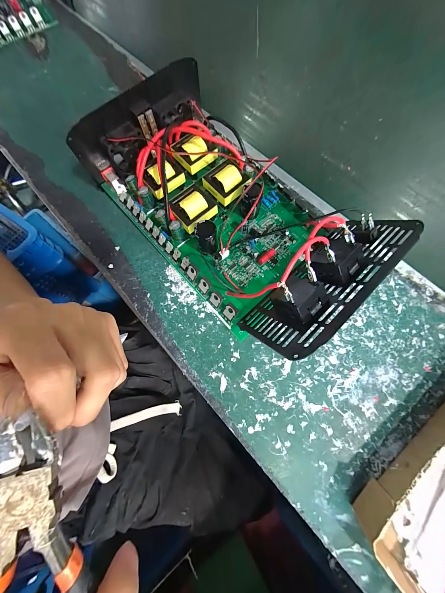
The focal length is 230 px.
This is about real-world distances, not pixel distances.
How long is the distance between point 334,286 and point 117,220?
0.939ft

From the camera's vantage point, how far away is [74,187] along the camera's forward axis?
33.4 centimetres

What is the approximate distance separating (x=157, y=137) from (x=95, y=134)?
0.070 metres

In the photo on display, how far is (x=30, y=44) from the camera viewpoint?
0.427m

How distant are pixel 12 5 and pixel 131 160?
0.474m

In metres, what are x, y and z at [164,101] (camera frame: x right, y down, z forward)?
(-0.072, -0.243, 0.280)

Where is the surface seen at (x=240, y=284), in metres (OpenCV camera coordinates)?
(0.022, -0.015, 0.274)

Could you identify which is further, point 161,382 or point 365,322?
point 161,382

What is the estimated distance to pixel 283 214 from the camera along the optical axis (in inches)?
11.81

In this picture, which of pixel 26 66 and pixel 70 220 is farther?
pixel 26 66

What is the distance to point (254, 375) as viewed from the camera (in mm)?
247

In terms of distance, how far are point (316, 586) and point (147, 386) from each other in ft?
2.206

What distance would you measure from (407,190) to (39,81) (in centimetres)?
140.1

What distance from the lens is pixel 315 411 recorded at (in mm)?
234

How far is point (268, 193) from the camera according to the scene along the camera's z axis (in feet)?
1.003

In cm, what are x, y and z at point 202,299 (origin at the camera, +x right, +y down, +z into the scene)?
(-2.4, 0.4, 27.3)

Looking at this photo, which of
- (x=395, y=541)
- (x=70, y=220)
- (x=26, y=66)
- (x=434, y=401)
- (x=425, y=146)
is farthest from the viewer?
(x=425, y=146)

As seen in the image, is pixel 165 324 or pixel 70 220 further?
pixel 70 220

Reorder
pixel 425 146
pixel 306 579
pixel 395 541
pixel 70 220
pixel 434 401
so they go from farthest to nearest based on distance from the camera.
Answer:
pixel 425 146, pixel 306 579, pixel 70 220, pixel 434 401, pixel 395 541

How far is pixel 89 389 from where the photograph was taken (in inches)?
4.60

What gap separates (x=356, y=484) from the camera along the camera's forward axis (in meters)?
0.216

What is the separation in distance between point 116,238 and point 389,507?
393 millimetres

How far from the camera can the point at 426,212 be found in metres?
1.075
